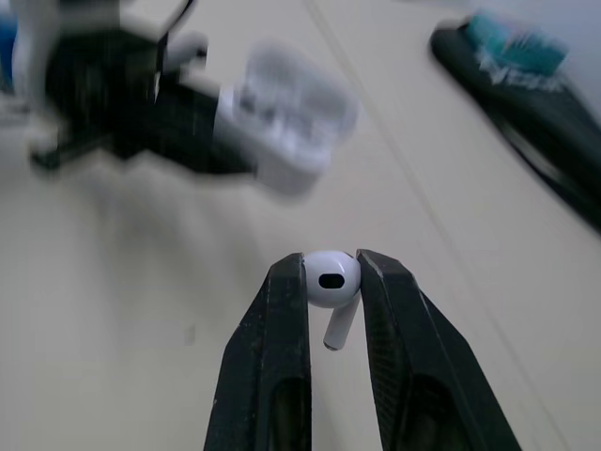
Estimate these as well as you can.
Camera-to-open case located at (290,111) range in centimetres? Reply in plain English. Answer: Its depth is about 14.7 centimetres.
Tell me how far into the scene the spot at (452,79) sits, measured from the camera. (in centimetres) Reply in plain English. Answer: Somewhere near 58.6 centimetres.
What distance is there between the open case located at (290,111) and the spot at (69,63) in centimetres? Reply in plain English. Answer: Straight line: 9.8 centimetres.
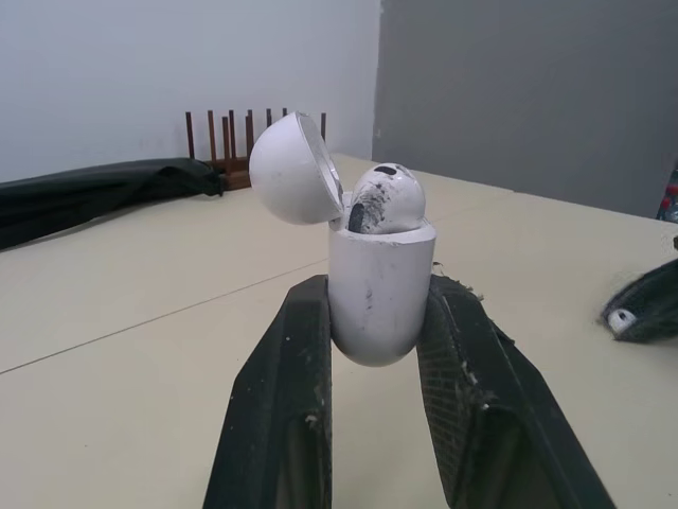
Camera-to-earbud case located at (381,303) range in centimetres? Reply in plain English. Answer: Its depth is about 7.8 centimetres.
Tell me how far into the scene the spot at (497,196) sits, measured from the camera. (in centimetres) Reply in plain English. Answer: Somewhere near 65.9 centimetres.
What distance is there between the spot at (514,379) and the earbud case located at (381,303) in centimetres? Reply in plain English. Answer: Straight line: 2.5 centimetres.
